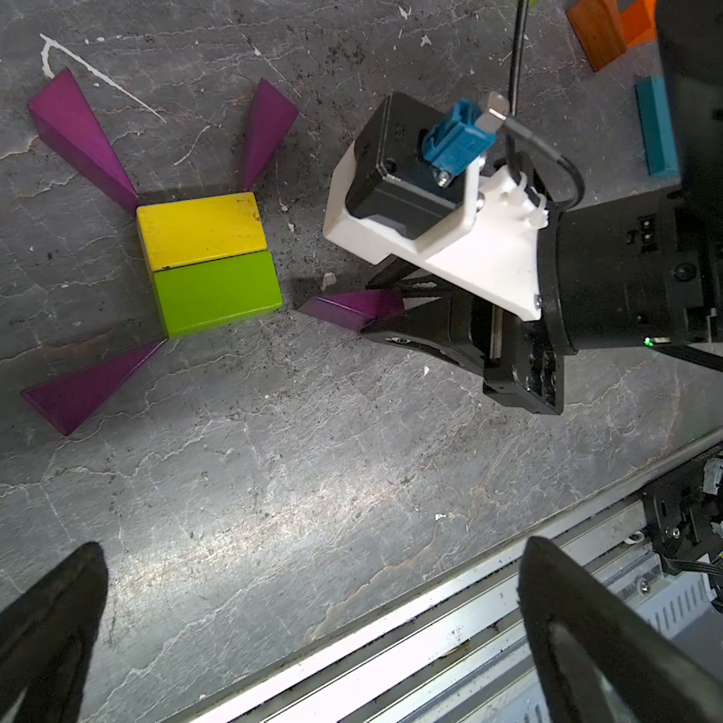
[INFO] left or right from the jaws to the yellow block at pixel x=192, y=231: Left.
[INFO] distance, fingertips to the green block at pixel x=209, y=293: 14.0 cm.
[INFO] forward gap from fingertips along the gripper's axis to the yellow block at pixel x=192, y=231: 14.3 cm.
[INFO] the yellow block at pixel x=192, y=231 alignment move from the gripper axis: Left by 6.0 cm / up by 3.7 cm.
